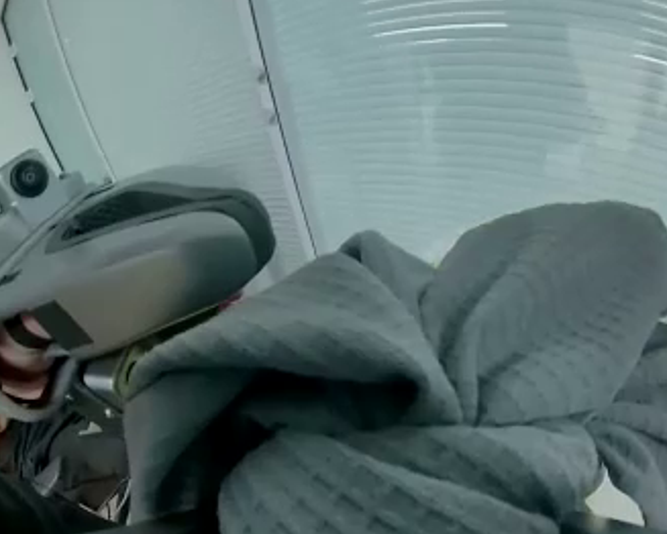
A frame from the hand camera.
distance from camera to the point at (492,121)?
0.501 metres
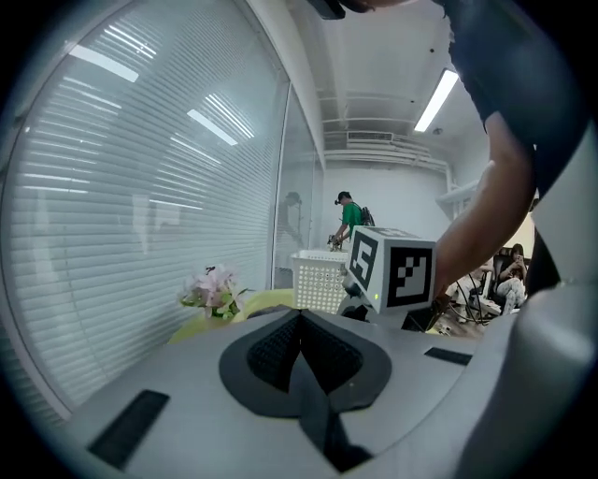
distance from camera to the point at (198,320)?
0.389 metres
